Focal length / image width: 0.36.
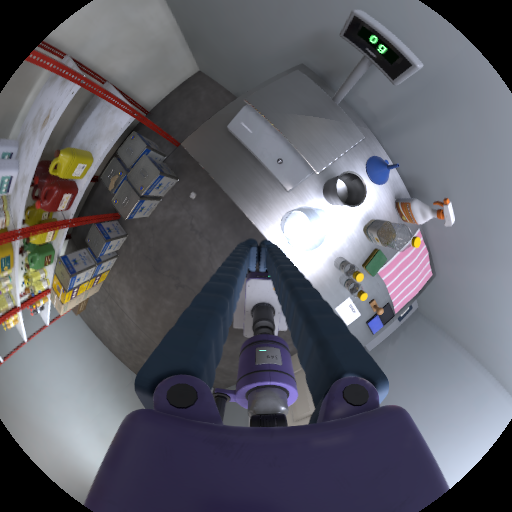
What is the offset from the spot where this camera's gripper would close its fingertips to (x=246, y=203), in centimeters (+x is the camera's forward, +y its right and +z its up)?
(27.5, -3.4, 16.8)

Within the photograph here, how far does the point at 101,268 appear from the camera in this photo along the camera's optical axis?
1367 mm

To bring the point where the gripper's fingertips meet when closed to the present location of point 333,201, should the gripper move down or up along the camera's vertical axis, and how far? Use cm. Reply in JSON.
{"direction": "up", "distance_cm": 16.6}

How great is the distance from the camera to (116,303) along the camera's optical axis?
1720 mm

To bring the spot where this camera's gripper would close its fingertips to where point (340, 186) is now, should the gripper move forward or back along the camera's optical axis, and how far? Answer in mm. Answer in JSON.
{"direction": "forward", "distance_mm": 251}

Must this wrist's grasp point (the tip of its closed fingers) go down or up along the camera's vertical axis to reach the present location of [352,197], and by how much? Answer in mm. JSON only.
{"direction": "up", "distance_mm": 189}

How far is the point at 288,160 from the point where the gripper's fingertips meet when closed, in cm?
33.4

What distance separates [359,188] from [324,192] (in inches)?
4.65

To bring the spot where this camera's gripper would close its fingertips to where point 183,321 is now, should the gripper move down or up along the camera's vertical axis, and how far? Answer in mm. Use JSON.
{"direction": "down", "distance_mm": 36}

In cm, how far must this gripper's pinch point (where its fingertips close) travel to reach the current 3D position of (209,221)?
127.4

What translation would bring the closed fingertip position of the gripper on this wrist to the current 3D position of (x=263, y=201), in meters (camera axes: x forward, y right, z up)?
(0.273, 0.021, 0.174)

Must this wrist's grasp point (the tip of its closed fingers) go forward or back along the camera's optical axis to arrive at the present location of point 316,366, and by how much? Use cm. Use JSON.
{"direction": "back", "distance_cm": 23.2}

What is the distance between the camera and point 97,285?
154.1 cm

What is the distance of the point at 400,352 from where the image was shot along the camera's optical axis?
3.100 feet

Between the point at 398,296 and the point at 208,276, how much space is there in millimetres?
1446

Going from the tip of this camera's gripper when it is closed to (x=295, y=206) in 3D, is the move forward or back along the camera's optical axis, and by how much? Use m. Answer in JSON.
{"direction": "forward", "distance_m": 0.275}

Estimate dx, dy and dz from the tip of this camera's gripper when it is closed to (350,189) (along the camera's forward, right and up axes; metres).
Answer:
(0.229, 0.315, 0.221)

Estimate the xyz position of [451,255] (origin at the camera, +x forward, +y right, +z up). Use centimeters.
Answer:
(46.4, 84.5, 0.2)

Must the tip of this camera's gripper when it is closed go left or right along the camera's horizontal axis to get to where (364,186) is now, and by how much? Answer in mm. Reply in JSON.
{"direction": "right", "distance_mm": 314}

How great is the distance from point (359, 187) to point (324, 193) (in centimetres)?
12.0
